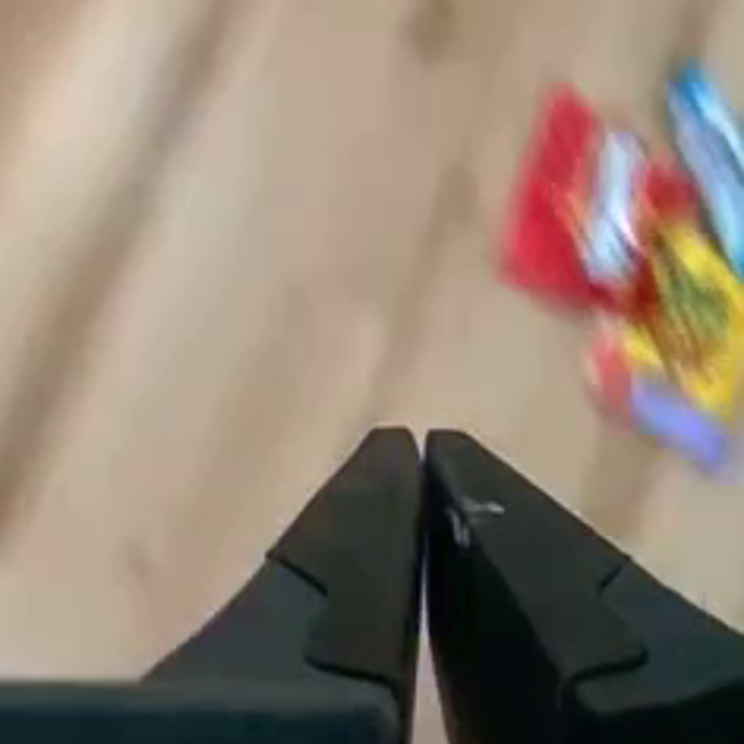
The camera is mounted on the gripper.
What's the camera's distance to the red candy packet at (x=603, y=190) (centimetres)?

38.7

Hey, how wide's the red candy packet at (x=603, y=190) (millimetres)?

58

